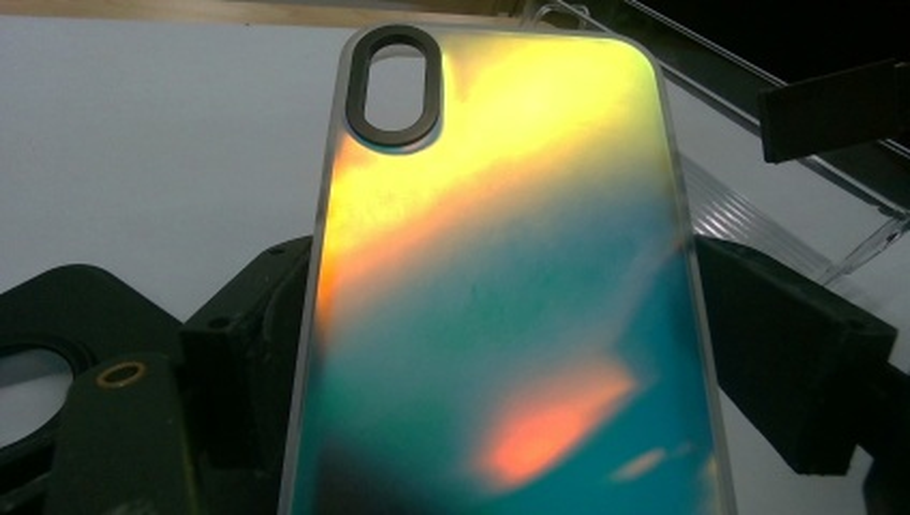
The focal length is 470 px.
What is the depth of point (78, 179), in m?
0.187
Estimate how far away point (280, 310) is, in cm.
7.5
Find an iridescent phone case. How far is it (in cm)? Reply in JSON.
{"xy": [507, 391], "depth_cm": 7.2}
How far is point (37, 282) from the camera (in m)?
0.141
